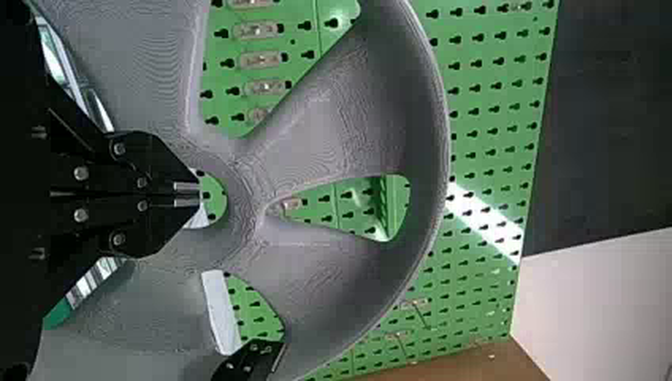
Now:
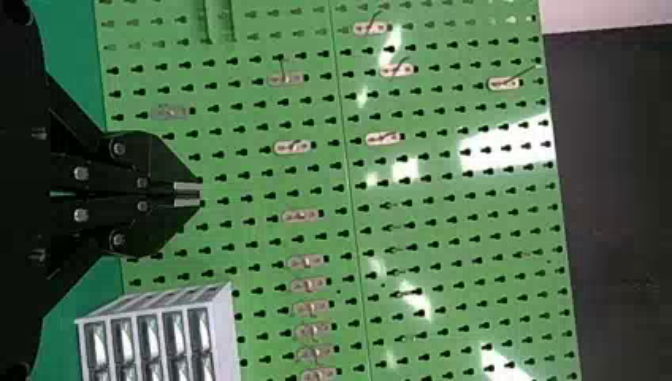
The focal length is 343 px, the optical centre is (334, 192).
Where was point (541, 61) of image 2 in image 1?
out of view
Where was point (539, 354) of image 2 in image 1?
[503, 124]
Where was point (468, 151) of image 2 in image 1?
out of view
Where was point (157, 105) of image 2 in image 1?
out of view
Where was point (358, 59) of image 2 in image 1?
out of view
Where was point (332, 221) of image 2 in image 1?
out of view
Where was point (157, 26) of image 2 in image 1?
out of view
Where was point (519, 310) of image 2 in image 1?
[492, 75]
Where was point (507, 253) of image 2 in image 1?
[492, 4]
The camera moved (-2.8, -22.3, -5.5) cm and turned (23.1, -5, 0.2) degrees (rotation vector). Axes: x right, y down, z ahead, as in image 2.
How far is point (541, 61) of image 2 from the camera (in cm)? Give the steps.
In image 1: out of view, so can't triangulate
Estimated depth ~ 80.0 cm
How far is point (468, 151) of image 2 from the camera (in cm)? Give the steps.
In image 1: out of view, so can't triangulate
Estimated depth ~ 79.0 cm
